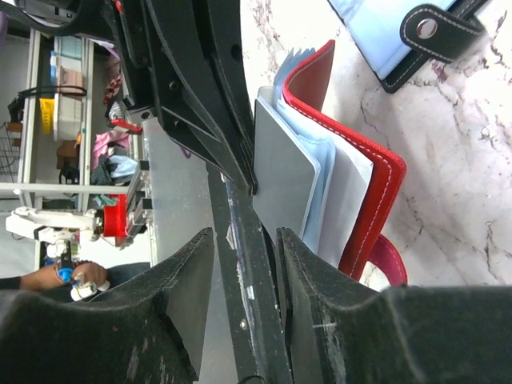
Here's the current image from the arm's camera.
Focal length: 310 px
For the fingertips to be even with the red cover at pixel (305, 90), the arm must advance 3 in.
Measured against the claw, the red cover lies right.
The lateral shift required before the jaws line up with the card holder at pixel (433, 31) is 4 in to the right.
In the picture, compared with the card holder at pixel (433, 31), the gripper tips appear lower.
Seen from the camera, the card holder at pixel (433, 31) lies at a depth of 6 in.
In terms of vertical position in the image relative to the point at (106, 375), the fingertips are further up.
